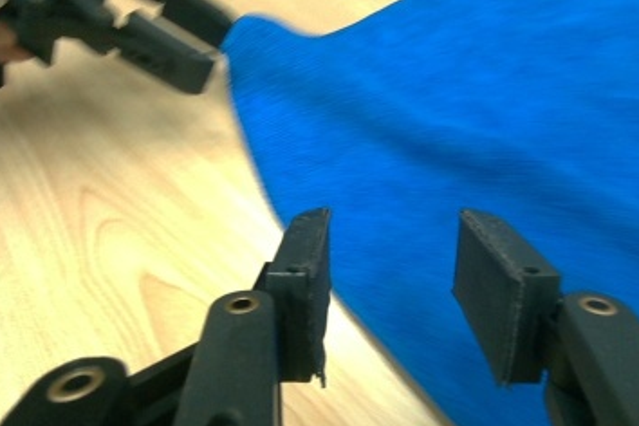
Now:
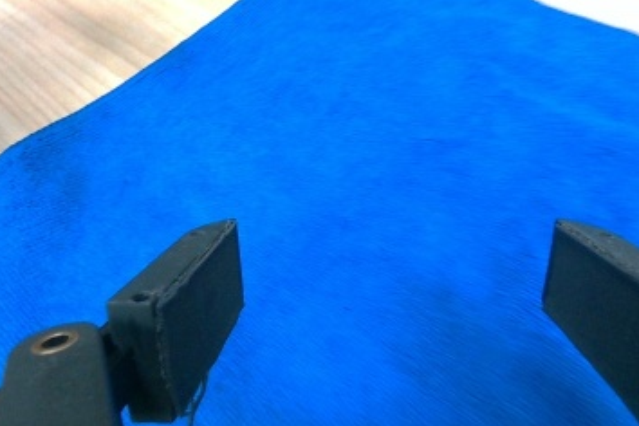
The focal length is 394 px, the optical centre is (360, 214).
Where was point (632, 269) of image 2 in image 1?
on the gripper
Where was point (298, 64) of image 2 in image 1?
[419, 77]
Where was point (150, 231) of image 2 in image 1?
[289, 215]
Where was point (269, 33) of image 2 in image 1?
[388, 50]
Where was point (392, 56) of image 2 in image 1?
[510, 76]
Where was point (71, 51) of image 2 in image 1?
hidden
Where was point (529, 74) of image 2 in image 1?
out of view
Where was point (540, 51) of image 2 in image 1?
out of view
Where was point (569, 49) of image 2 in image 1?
out of view
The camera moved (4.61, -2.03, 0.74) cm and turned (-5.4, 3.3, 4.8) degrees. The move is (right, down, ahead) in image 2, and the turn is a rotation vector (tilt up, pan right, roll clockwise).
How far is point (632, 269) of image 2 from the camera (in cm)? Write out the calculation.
In image 1: it moves with the camera, so can't triangulate
Estimated depth ≈ 7.0 cm
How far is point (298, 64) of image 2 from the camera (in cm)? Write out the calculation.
In image 1: (419, 77)
Lens distortion: small
Corrected for the turn = (419, 77) rotated by (5.4, -3.3, -4.8) degrees = (384, 31)
Parallax in x = 384 - 298 = 86 px
Pixels from centre = 384 - 360 = 24 px
Depth = (focal length * move right - pixels from centre * move ahead) / parallax = (394 * 4.61 - 24 * 0.74) / 86 = (1816.34 - 17.76) / 86 = 1798.58 / 86 = 20.9 cm
